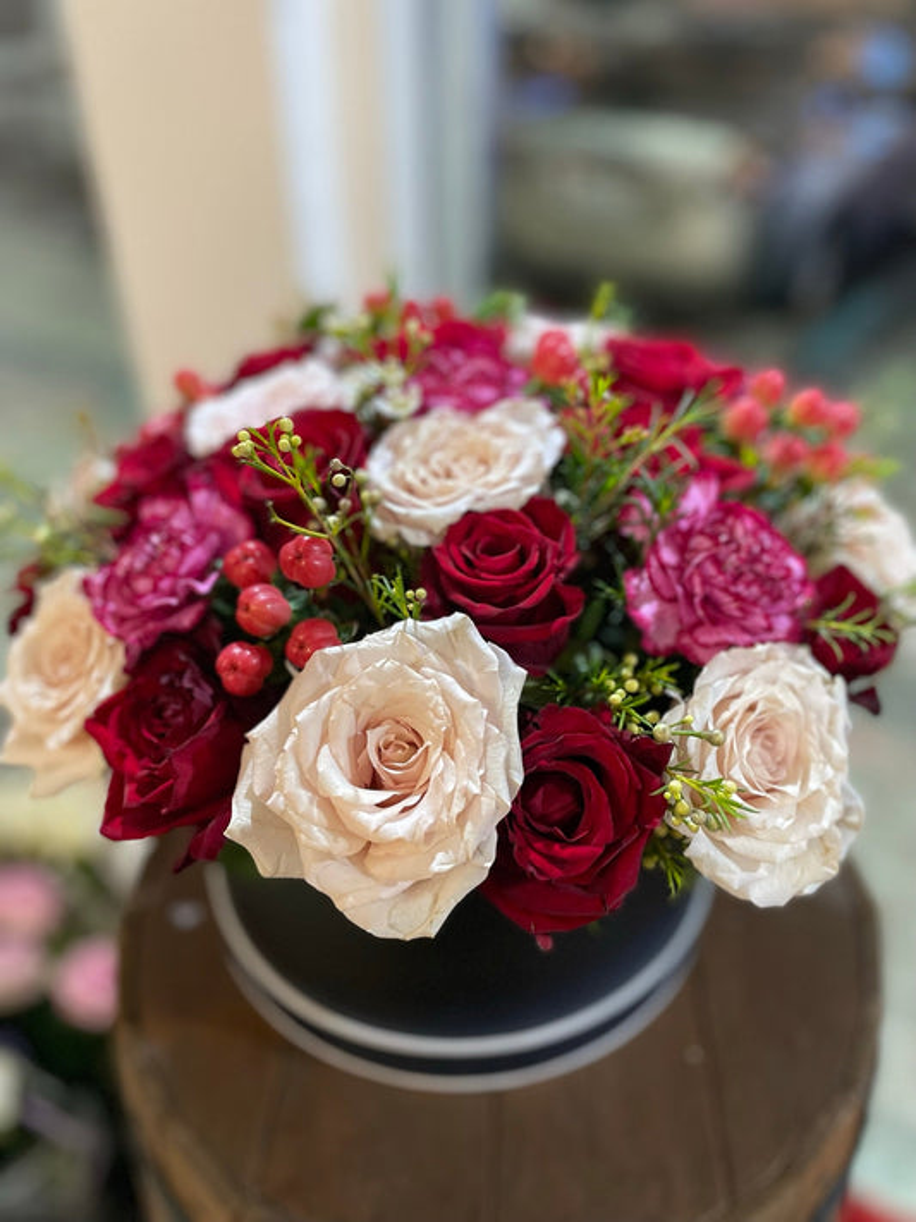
- real length of the cylindrical flower box (cm): 15.9
- length (the red rose near 576,822) (cm): 6.7
- the cream rose near 385,774 - width (cm): 9.1
